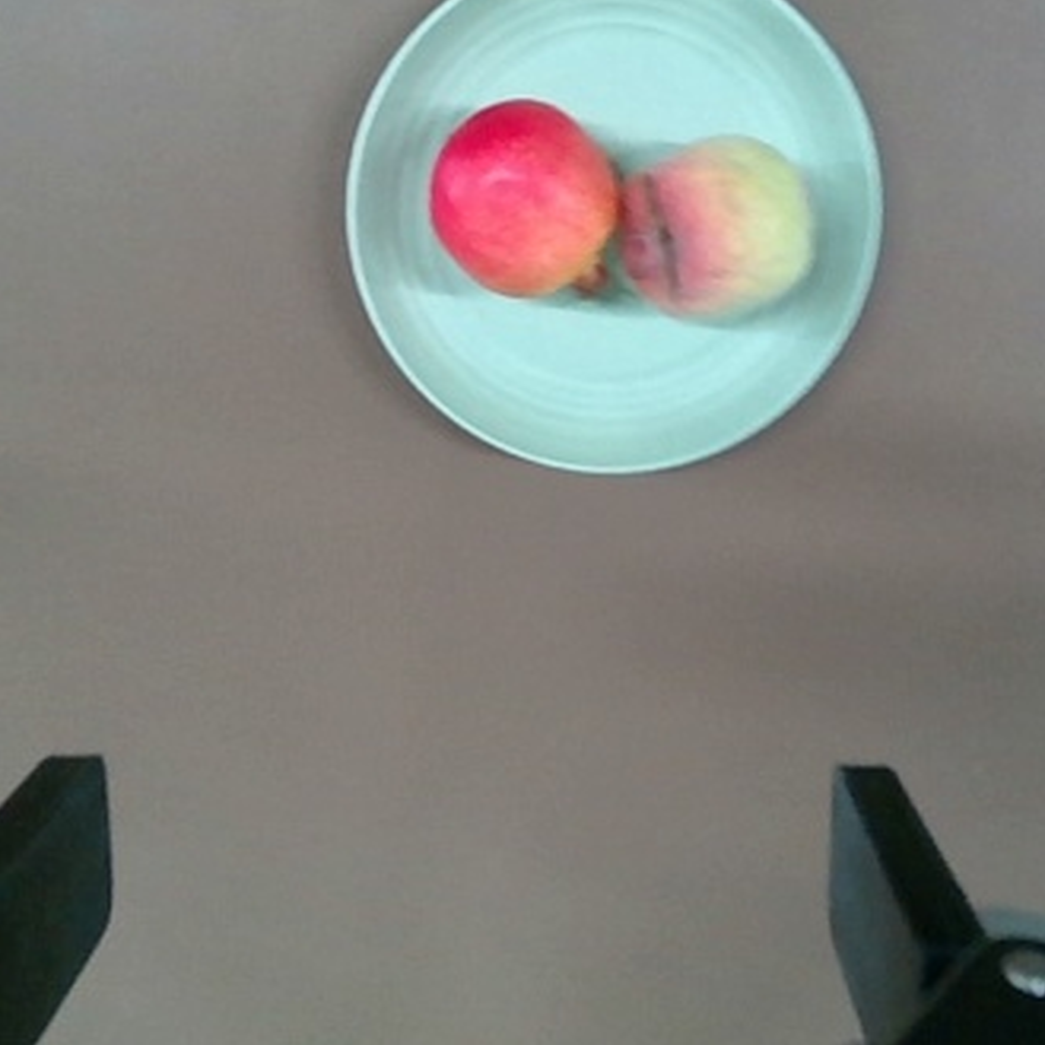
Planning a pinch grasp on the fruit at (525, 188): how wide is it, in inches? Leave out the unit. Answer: 3.0
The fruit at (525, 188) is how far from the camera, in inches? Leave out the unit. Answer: 18.8
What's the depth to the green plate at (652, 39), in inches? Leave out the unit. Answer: 20.9
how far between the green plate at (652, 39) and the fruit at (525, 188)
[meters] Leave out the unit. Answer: 0.104
